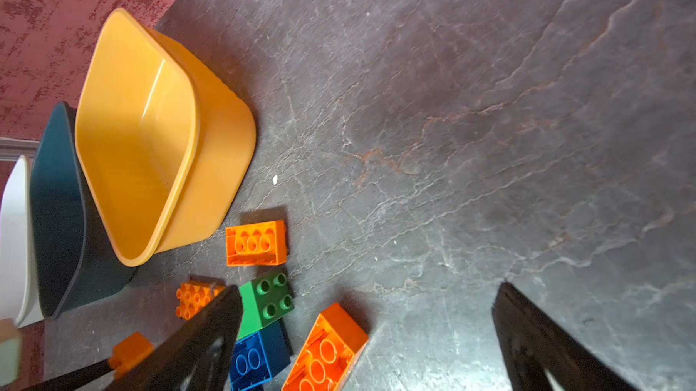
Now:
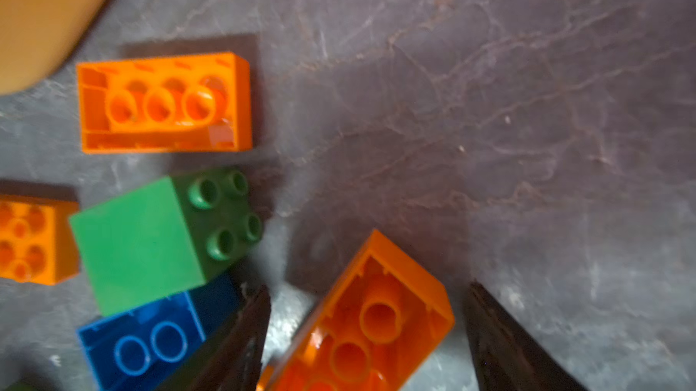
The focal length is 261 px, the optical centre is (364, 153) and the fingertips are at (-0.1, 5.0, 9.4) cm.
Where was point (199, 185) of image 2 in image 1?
[261, 283]
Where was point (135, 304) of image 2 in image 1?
[241, 339]
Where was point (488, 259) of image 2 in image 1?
[397, 325]
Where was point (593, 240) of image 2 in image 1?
[451, 315]
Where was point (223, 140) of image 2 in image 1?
[273, 259]
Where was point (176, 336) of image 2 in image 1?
[256, 356]
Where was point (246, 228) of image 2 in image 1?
[282, 303]
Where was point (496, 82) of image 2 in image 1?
[387, 222]
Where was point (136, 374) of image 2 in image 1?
[243, 375]
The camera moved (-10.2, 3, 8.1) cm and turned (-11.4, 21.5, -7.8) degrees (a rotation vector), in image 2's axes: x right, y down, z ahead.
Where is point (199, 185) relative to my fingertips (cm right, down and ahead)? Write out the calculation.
Match in image 1: (261, 283)
Lens distortion: small
Corrected for the turn = (261, 283) rotated by (11.4, -21.5, 7.8) degrees = (118, 224)
Parallax in x = 118 - 199 = -81 px
Pixels from centre = 118 - 364 = -246 px
Depth = (focal length · move right - pixels from centre · move ahead) / parallax = (261 · (-10.2) - (-246) · 8.1) / (-81) = (-2662.2 - (-1992.6)) / (-81) = -669.6 / (-81) = 8.3 cm
Right of the camera = (x - centre x) · depth / focal length = (199 - 364) · 8.3 / 261 = -5.2 cm
Down from the camera = (y - centre y) · depth / focal length = (185 - 153) · 8.3 / 261 = 1.0 cm
Offset = (right, down, depth) - fingertips = (-5.2, 1.0, 8.3) - (-0.1, 5.0, 9.4) = (-5.1, -4.0, -1.1) cm
If I closed now, would that point be between the fingertips? no
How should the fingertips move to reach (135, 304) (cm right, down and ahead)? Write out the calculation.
Match in image 1: (241, 339)
Lens distortion: small
Corrected for the turn = (241, 339) rotated by (11.4, -21.5, 7.8) degrees = (87, 285)
Parallax in x = 87 - 135 = -48 px
Pixels from centre = 87 - 364 = -277 px
Depth = (focal length · move right - pixels from centre · move ahead) / parallax = (261 · (-10.2) - (-277) · 8.1) / (-48) = (-2662.2 - (-2243.7)) / (-48) = -418.5 / (-48) = 8.7 cm
Right of the camera ≈ -7.7 cm
Down from the camera ≈ 4.8 cm
Offset = (right, down, depth) - fingertips = (-7.7, 4.8, 8.7) - (-0.1, 5.0, 9.4) = (-7.6, -0.2, -0.7) cm
If I closed now, would that point be between the fingertips? no
